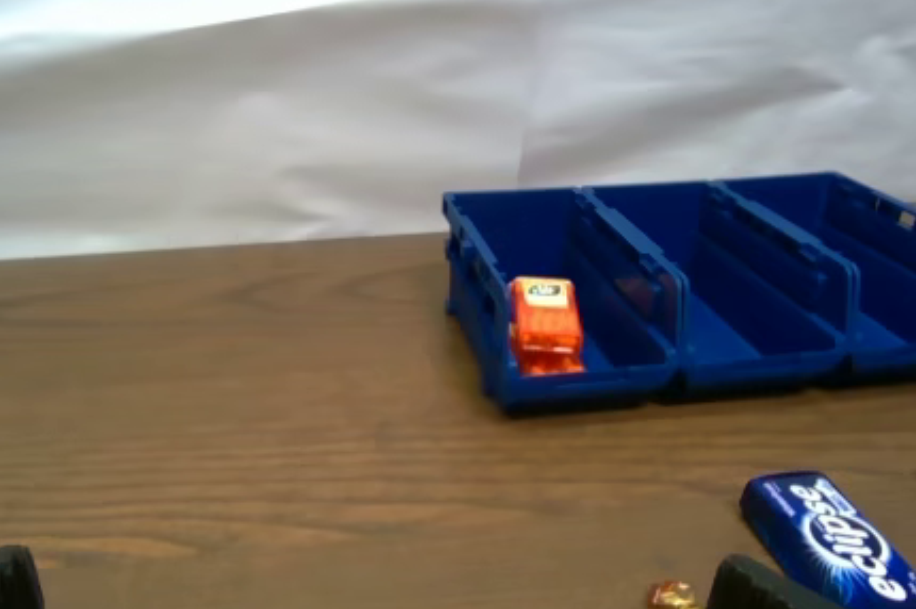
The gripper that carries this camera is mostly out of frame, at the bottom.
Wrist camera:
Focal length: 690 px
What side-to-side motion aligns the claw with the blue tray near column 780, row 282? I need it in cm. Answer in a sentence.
The left-right offset of the blue tray near column 780, row 282 with respect to the end effector is 24.0 cm to the right.
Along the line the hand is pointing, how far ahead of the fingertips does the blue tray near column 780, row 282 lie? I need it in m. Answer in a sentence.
The forward offset of the blue tray near column 780, row 282 from the gripper's fingertips along the approach axis is 0.345 m.
